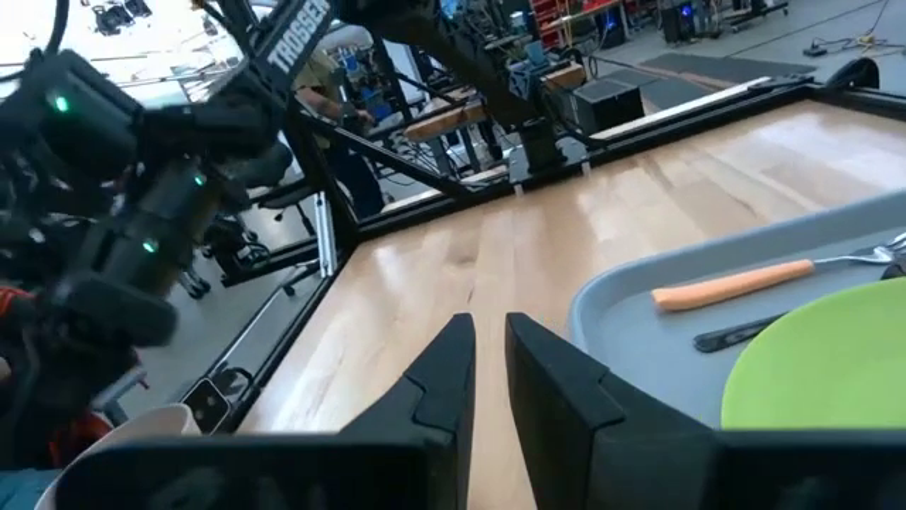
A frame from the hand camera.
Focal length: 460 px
For the fingertips to be even with the tray seen at <633, 337>, the arm must advance 8.0 inches.
The along-axis distance from the fingertips to the tan cup seen at <167, 422> works out to 4.8 inches.
In image space, the end effector points at the tray seen at <633, 337> after moving down.
The off-center distance of the tan cup seen at <167, 422> from the gripper centerline is 7.1 inches to the left.
Measured against the claw, the tray seen at <633, 337> lies right.
